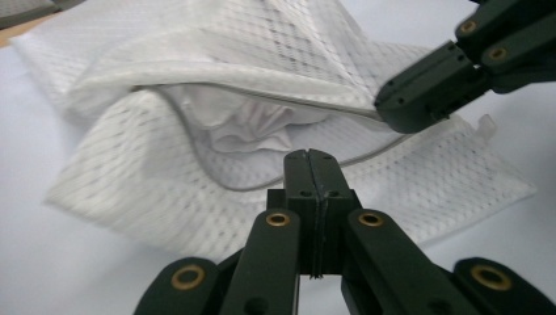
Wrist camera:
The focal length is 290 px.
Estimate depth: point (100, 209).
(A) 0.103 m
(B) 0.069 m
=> A
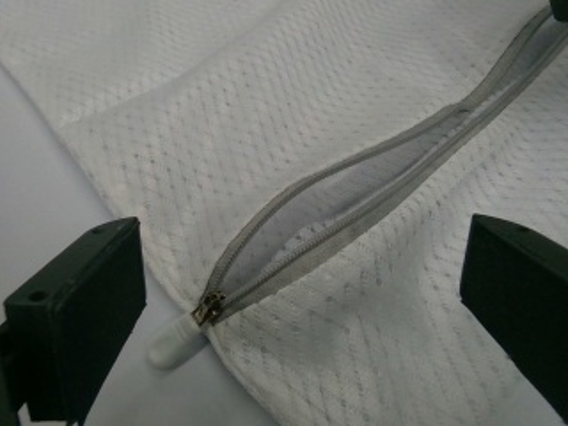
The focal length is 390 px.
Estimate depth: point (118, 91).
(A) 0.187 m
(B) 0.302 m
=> A
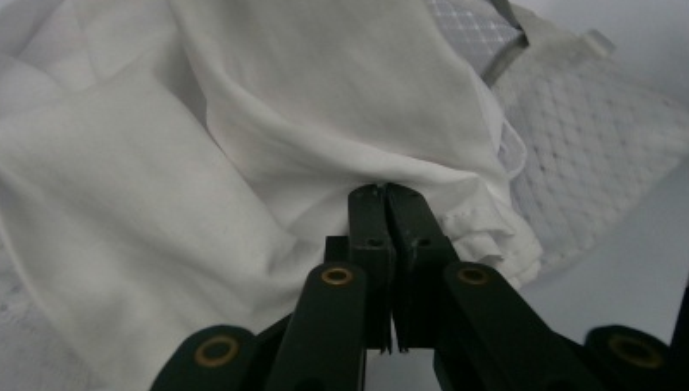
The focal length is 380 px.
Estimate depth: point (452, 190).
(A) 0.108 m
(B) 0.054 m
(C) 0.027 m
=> A
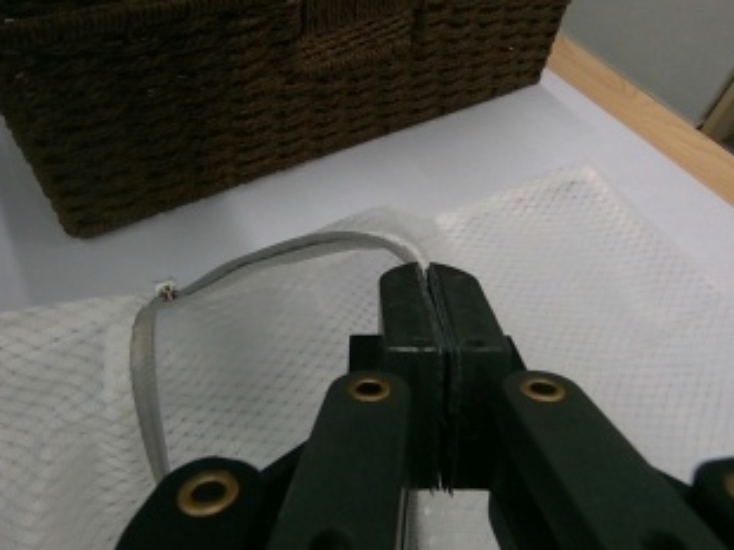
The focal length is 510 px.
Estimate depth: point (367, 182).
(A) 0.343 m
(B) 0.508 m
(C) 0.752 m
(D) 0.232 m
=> A
